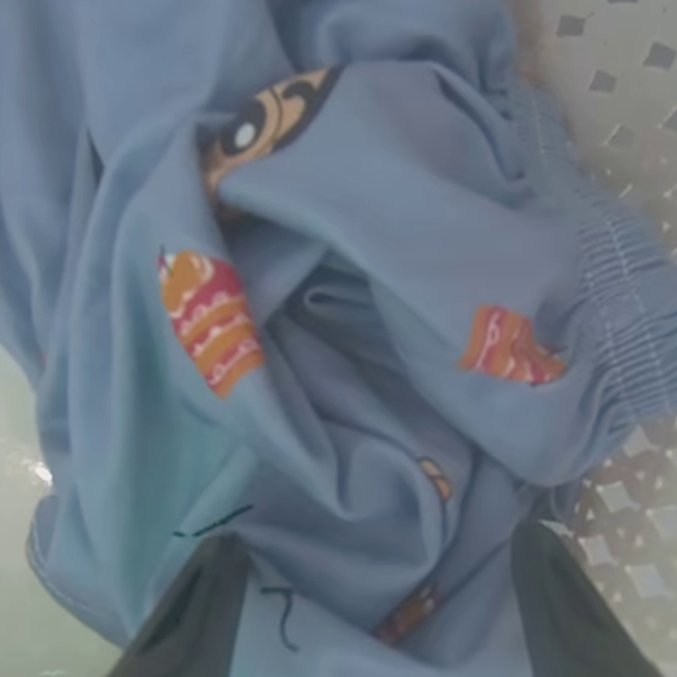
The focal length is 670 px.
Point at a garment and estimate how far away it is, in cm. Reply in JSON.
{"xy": [344, 357], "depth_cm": 9.9}
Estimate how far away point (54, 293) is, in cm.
11.4
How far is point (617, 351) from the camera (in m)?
0.107
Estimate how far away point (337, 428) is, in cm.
9.5
